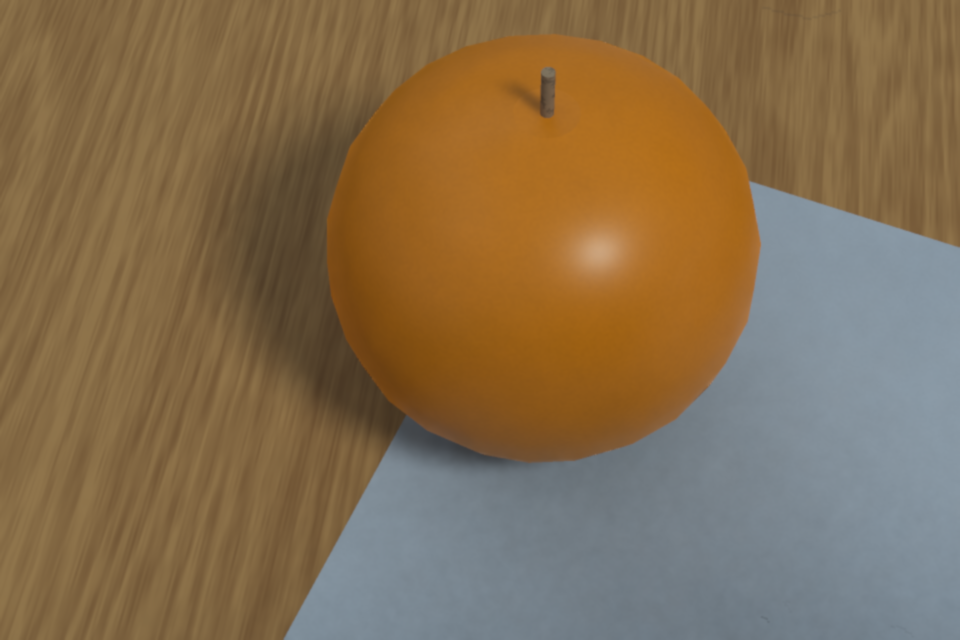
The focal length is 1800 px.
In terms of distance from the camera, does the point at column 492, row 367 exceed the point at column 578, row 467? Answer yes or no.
no
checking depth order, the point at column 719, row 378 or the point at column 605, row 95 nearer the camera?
the point at column 605, row 95
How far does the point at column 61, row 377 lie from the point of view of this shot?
37.6 cm
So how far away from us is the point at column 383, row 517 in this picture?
35.5 cm
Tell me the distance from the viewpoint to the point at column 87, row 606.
34.4 cm
